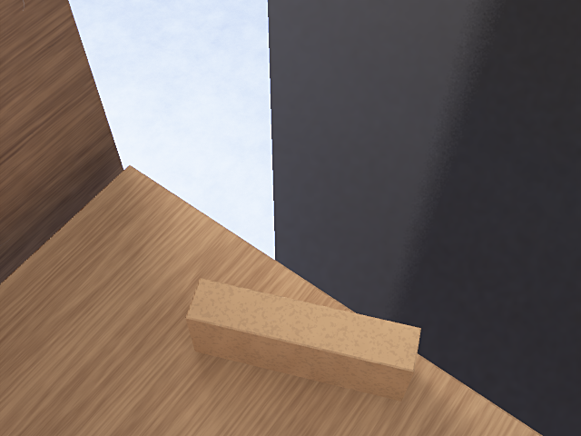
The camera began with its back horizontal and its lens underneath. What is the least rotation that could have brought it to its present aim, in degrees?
About 33 degrees.
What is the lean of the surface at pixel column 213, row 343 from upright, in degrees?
About 0 degrees.
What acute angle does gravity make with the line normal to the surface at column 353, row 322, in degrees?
About 0 degrees.
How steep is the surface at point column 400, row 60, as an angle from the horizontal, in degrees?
About 90 degrees.
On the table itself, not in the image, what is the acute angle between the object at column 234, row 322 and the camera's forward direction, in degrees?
About 76 degrees.
